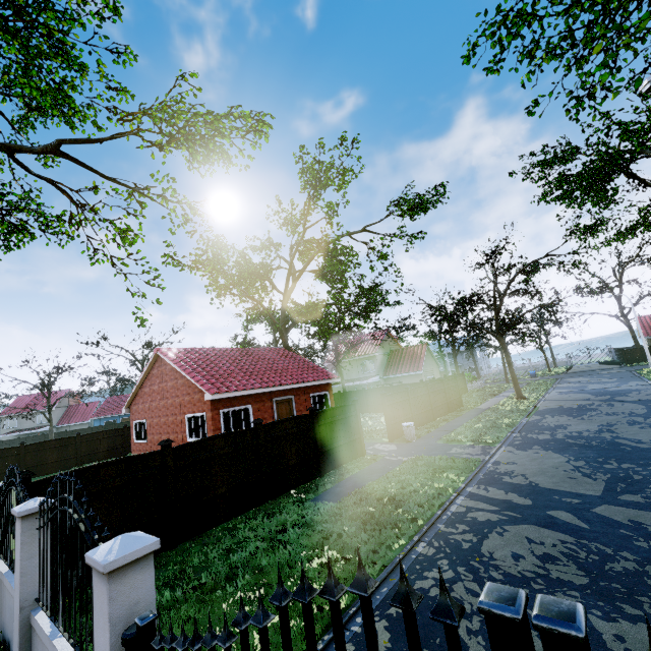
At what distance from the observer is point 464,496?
29.7 feet

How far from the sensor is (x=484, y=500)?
855 centimetres

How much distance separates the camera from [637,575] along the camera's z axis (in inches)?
198

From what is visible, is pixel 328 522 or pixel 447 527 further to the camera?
pixel 328 522

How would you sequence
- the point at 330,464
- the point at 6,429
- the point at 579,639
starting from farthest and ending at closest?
the point at 6,429, the point at 330,464, the point at 579,639

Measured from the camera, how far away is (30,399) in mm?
58000

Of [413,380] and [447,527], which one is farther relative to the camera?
[413,380]

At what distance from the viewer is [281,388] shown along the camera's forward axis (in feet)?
63.9

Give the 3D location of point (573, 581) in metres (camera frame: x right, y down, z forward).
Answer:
(3.88, 4.01, 5.11)

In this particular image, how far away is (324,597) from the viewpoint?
1343 millimetres

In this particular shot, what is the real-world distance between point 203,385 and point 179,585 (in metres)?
10.9

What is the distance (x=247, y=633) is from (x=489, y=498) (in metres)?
8.91

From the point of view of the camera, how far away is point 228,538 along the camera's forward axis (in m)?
8.04

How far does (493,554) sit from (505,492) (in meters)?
3.24

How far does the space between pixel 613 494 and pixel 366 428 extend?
14810 mm

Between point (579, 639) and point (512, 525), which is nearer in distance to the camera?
point (579, 639)

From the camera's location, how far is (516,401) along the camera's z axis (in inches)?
1017

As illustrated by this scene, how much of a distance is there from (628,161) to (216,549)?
44.4 metres

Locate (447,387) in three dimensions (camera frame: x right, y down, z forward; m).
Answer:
(9.21, 4.66, 24.67)

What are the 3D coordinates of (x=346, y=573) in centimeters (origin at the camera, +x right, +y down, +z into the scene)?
(39, 461, 605)

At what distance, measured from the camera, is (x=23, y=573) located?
14.8ft

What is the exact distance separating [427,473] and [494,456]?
3.23 meters

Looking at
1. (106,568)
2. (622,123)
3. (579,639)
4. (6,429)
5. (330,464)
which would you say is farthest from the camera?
(6,429)
